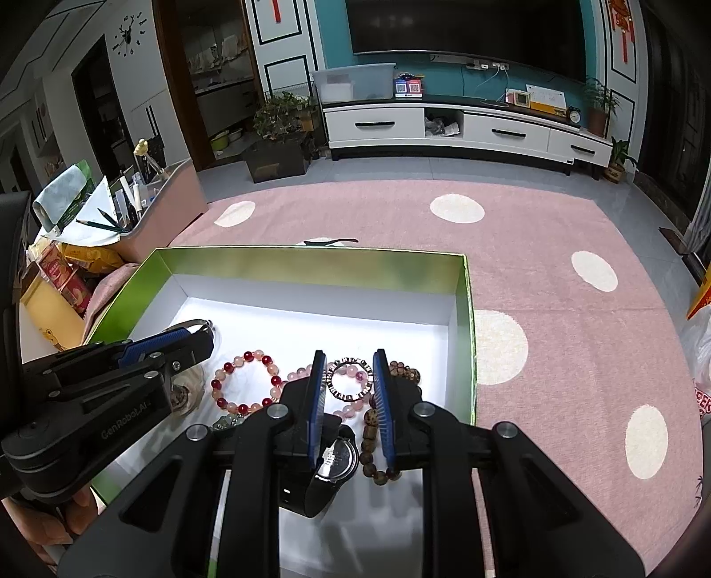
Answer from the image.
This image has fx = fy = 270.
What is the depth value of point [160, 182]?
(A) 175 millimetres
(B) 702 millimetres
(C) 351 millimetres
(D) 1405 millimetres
C
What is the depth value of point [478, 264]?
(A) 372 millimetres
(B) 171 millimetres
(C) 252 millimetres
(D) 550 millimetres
C
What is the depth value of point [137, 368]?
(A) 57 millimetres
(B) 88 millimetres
B
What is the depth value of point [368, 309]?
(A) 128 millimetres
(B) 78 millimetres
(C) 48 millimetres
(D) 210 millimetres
D
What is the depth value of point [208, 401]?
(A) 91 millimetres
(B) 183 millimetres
B
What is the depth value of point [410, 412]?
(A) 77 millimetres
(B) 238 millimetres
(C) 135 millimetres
A
